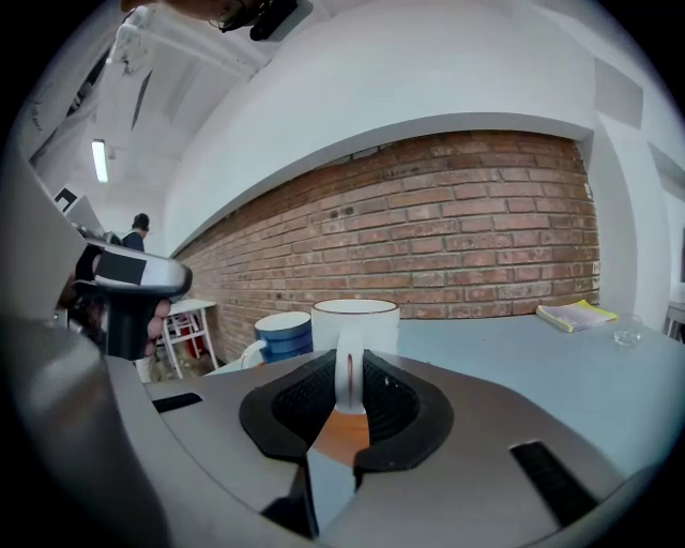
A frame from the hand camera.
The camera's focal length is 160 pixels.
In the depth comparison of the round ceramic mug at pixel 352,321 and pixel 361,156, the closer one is the round ceramic mug at pixel 352,321.
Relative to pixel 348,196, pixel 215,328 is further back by 67 centimeters.
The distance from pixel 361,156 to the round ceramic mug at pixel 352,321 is 69 centimeters.
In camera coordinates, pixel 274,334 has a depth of 16 centimeters.
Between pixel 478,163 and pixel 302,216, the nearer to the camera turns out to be pixel 478,163.
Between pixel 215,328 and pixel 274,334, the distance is 174 centimeters.
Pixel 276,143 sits 59 centimeters from the camera.
